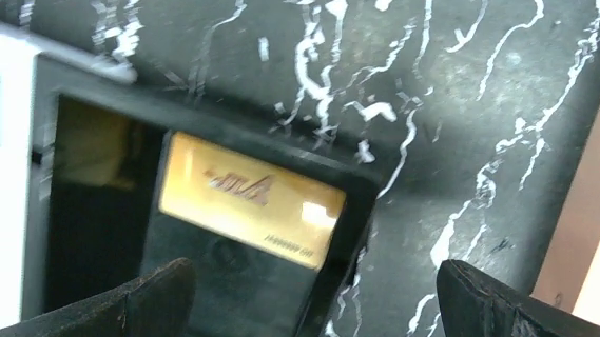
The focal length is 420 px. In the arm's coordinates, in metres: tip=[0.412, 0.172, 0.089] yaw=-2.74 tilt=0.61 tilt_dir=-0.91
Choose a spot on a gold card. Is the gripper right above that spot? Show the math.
Gold card: at (251, 215)
Spot straight below the gripper: (315, 265)
Error right in the image ~ -0.043 m
Error up in the image ~ 0.002 m
Image right, in the arm's axes = (cos(yaw), sin(yaw)) = (cos(-2.74), sin(-2.74)) = (-0.920, -0.391)
Image up, in the arm's axes = (-sin(yaw), cos(yaw)) = (0.391, -0.920)
Move = error right * image right + error up * image up = -0.043 * (-0.920, -0.391) + 0.002 * (0.391, -0.920) = (0.040, 0.015) m
Goal = tip + move = (0.412, 0.172) + (0.040, 0.015) = (0.452, 0.187) m
Length of the move = sqrt(0.040**2 + 0.015**2) = 0.043 m
Lined up (within 0.02 m)? 0.043 >= 0.02, so no
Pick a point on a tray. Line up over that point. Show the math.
Tray: at (322, 299)
Spot straight below the gripper: (315, 265)
Error right in the image ~ 0.002 m
Error up in the image ~ -0.013 m
Image right, in the arm's axes = (cos(yaw), sin(yaw)) = (cos(-2.74), sin(-2.74)) = (-0.920, -0.391)
Image up, in the arm's axes = (-sin(yaw), cos(yaw)) = (0.391, -0.920)
Move = error right * image right + error up * image up = 0.002 * (-0.920, -0.391) + (-0.013) * (0.391, -0.920) = (-0.007, 0.011) m
Goal = tip + move = (0.412, 0.172) + (-0.007, 0.011) = (0.405, 0.183) m
Length of the move = sqrt((-0.007)**2 + 0.011**2) = 0.013 m
Already lined up (within 0.02 m)? 0.013 < 0.02, so yes
